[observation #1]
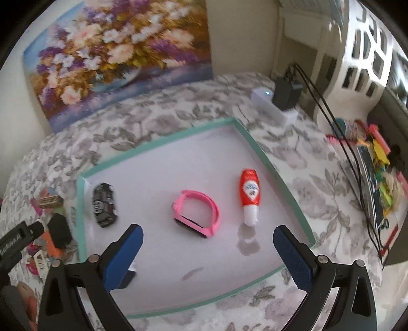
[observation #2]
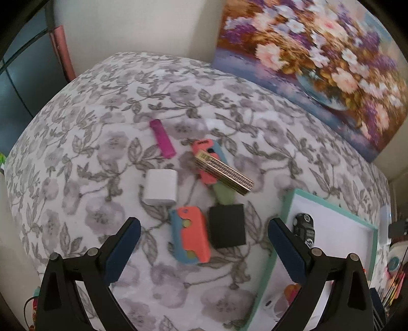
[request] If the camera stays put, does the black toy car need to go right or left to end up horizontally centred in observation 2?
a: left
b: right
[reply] a
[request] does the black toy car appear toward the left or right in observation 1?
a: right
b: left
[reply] b
